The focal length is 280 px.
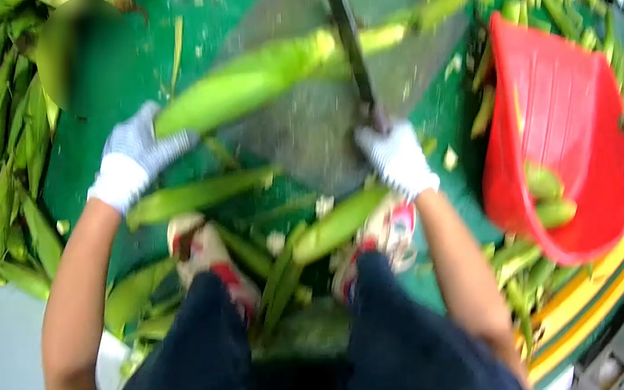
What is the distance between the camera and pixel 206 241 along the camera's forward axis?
44.1 cm

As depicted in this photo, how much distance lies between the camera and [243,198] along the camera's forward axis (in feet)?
1.507

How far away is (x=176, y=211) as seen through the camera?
0.429 meters

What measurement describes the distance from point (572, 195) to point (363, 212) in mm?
630

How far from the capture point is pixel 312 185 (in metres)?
0.453

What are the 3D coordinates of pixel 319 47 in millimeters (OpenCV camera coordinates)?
(7, -202, 348)

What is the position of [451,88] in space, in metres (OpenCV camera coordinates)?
(0.256, -0.202, 0.450)

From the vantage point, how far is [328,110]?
42.1 cm

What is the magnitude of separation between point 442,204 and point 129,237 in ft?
1.744

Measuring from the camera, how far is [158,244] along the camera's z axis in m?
0.472

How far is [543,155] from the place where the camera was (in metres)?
0.477

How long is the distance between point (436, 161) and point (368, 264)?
267mm

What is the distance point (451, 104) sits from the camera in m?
0.459

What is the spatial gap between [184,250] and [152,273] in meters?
0.080

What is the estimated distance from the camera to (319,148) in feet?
1.432

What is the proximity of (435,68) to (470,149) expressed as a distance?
0.182 meters

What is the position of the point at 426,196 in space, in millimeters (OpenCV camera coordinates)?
(138, 1, 319)
